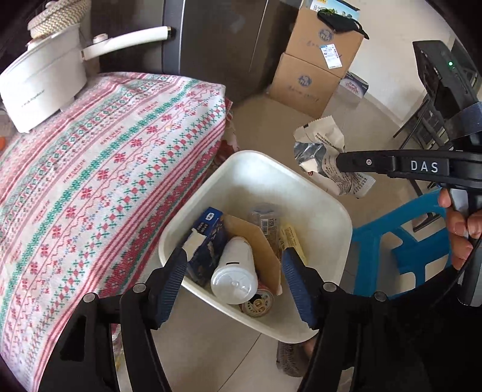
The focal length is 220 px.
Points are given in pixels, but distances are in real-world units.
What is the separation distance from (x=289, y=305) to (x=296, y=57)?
1.030m

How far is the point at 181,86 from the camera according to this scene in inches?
10.57

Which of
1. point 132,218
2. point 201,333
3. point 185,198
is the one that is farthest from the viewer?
point 201,333

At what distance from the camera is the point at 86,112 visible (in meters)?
0.219

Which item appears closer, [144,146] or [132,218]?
[132,218]

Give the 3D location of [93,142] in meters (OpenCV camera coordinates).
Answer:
(-0.195, -0.084, 0.190)

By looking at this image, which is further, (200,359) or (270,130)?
(270,130)

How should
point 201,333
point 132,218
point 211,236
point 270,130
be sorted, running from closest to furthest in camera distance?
1. point 132,218
2. point 211,236
3. point 201,333
4. point 270,130

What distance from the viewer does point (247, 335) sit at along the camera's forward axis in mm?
381

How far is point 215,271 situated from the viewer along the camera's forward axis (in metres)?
0.191

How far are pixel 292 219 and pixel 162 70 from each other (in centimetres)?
50.5

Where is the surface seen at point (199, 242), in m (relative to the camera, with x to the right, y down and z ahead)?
(-0.048, 0.050, 0.240)

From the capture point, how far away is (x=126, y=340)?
0.039m

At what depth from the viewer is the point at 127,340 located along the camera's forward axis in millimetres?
39

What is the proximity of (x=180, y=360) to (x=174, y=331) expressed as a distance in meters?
0.083

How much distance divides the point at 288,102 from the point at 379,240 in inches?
34.34

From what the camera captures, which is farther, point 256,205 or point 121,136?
point 256,205

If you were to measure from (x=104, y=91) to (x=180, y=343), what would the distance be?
57.9 centimetres

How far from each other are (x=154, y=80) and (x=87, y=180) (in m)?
0.255

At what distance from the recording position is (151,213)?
0.170 m

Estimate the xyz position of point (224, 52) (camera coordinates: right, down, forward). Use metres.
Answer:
(-0.035, -0.486, 0.458)

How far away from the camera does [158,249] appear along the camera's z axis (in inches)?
7.53

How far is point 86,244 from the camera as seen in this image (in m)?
0.132
